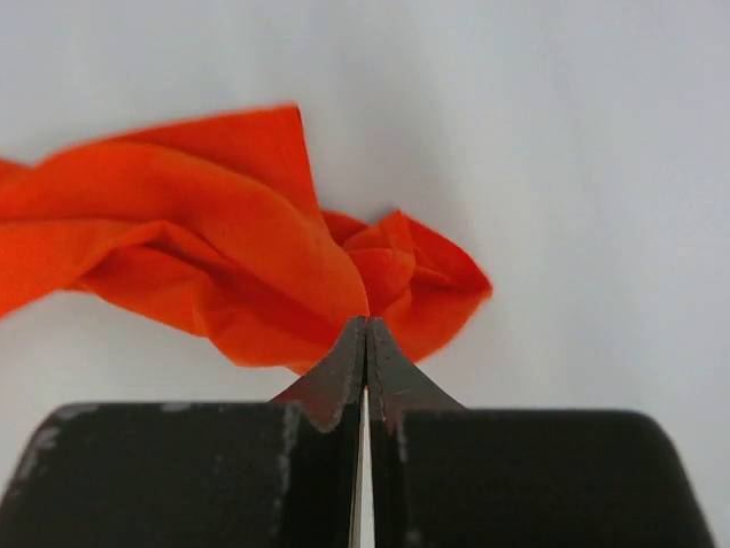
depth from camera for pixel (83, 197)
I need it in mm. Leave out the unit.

309

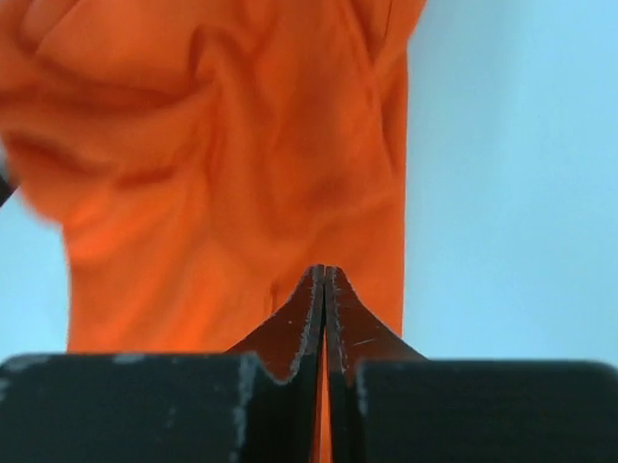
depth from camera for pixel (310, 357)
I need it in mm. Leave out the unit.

79

